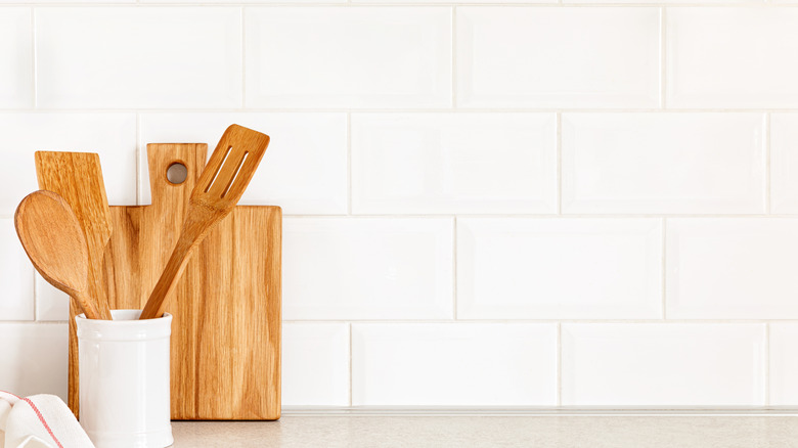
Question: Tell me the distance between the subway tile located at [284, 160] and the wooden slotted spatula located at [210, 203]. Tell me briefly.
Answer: It comes to 12.7 centimetres.

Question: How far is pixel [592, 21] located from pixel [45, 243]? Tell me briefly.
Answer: Roughly 56.9 centimetres in a straight line.

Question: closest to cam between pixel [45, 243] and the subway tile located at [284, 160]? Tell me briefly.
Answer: That's pixel [45, 243].

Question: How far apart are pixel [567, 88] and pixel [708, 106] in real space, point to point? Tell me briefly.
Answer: Looks like 14.5 centimetres.

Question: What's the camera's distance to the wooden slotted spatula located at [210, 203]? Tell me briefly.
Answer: Approximately 88.2 centimetres.

